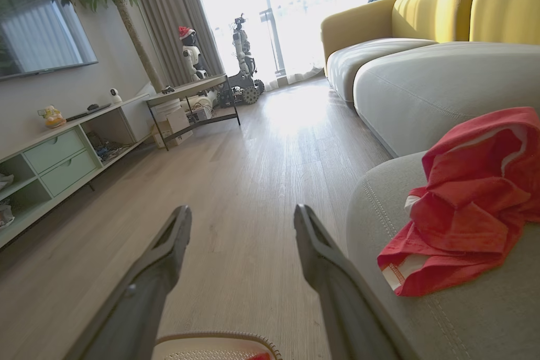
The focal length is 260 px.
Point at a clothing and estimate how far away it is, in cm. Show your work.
Location: (500, 186)
Edge pixels: (441, 140), (504, 258)
Size in the image = √((504 - 441)² + (258 - 140)²) = 134 px
True size ≈ 11.9 cm
Distance = focal length × true size / size in the image = 260 × 11.9 / 134 = 23.1 cm
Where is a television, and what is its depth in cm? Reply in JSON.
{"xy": [2, 28], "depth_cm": 169.2}
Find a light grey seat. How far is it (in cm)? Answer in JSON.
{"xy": [500, 317], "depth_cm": 20.3}
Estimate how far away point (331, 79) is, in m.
2.207
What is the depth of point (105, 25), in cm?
268.6
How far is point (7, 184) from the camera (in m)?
1.398
